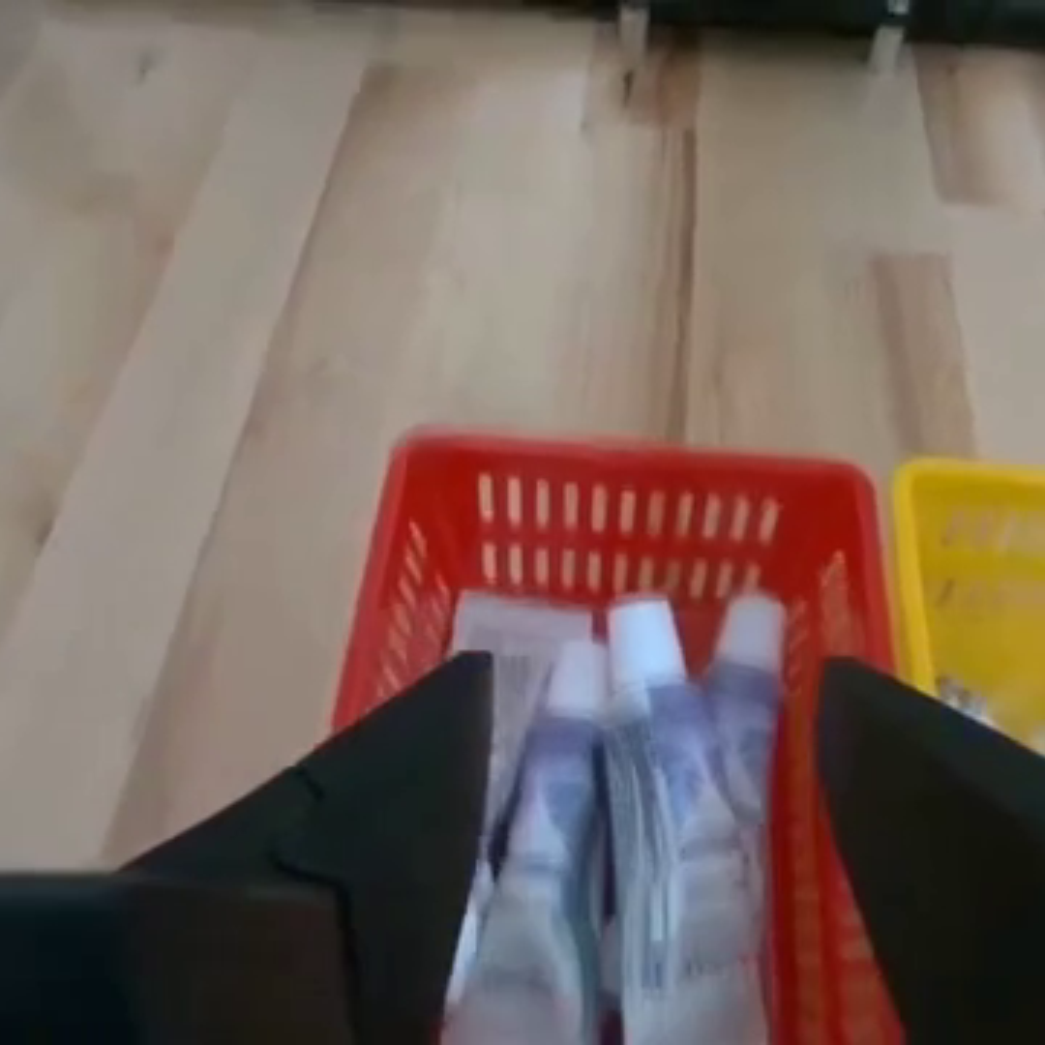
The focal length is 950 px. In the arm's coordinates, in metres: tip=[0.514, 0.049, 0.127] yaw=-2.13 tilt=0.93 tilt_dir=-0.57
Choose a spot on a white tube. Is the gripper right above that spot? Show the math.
White tube: at (680, 857)
Going straight down, the gripper lands at: (627, 884)
Gap right in the picture ≈ 0.010 m
Gap up in the picture ≈ 0.004 m
Picture right, in the arm's axes = (cos(yaw), sin(yaw)) = (cos(-2.13), sin(-2.13)) = (-0.531, -0.848)
Picture up, in the arm's axes = (-sin(yaw), cos(yaw)) = (0.848, -0.531)
Move = gap right * picture right + gap up * picture up = 0.010 * (-0.531, -0.848) + 0.004 * (0.848, -0.531) = (-0.002, -0.011) m
New position = tip + move = (0.514, 0.049) + (-0.002, -0.011) = (0.512, 0.038) m
Distance to move = sqrt((-0.002)^2 + (-0.011)^2) = 0.011 m
Lined up (within 0.02 m)? 0.011 < 0.02, so yes
